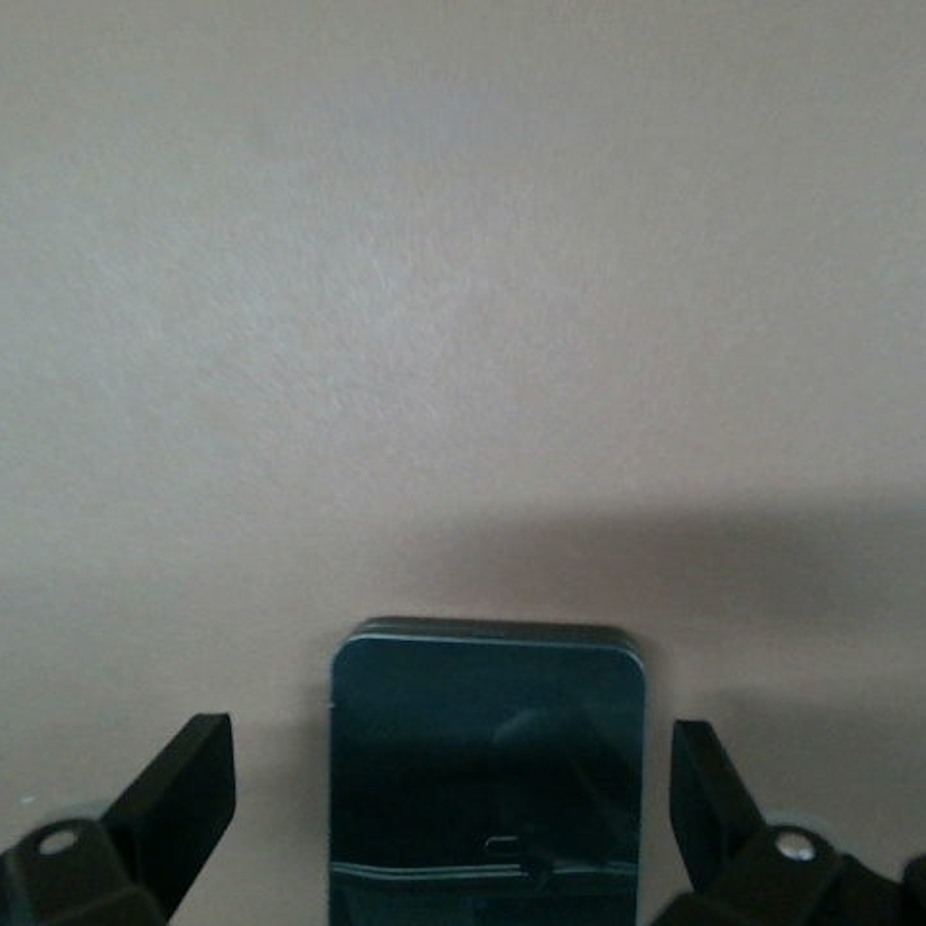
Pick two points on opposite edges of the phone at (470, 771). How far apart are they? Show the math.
Actual size ≈ 7.2 cm
Edges: (330, 771), (641, 771)
Size in pixels = 641 - 330 = 311 px
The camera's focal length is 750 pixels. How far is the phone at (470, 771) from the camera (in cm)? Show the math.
Distance = focal length × actual size / size in pixels = 750 × 7.2 / 311 = 17.4 cm
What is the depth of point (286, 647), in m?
0.189
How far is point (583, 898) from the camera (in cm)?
17.1
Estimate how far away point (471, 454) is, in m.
0.184
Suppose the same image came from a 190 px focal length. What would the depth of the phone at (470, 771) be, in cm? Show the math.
Distance = focal length × actual size / size in pixels = 190 × 7.2 / 311 = 4.4 cm
